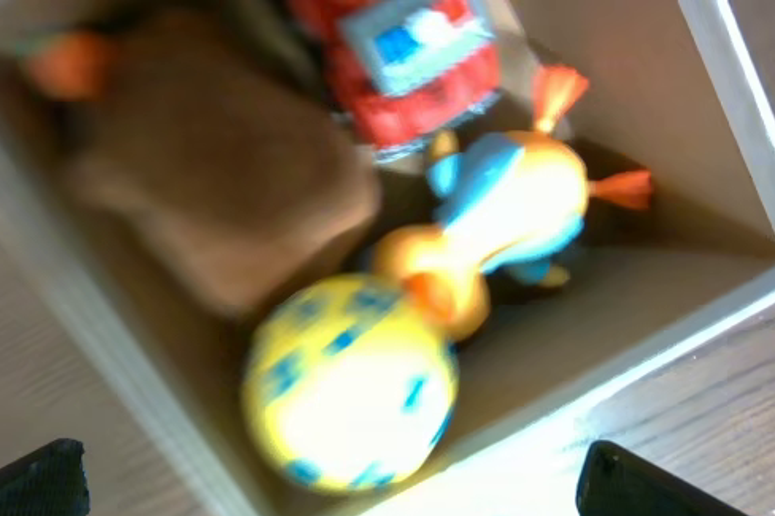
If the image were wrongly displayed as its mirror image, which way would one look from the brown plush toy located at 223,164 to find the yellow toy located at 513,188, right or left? left
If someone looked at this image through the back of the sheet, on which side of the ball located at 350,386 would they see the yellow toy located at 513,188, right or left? left
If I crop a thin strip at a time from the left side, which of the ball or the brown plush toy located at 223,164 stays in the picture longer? the ball
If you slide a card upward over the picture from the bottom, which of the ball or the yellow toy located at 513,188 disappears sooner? the ball
